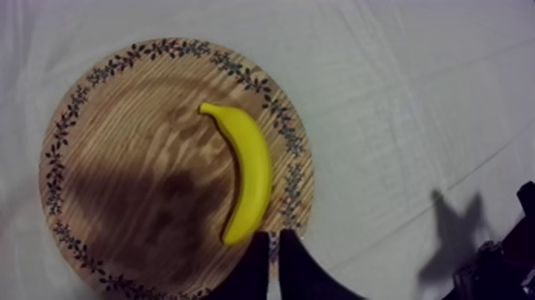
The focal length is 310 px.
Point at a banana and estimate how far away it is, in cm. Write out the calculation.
Location: (238, 126)
Opposite edges: (230, 107), (252, 233)
Size in pixels = √((252 − 230)² + (233 − 107)²) = 128 px
Real size ≈ 14.0 cm
Depth = focal length × real size ÷ size in pixels = 310 × 14.0 ÷ 128 = 33.9 cm
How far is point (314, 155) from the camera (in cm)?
36.7
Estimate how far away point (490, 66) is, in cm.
46.3
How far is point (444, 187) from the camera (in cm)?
39.7
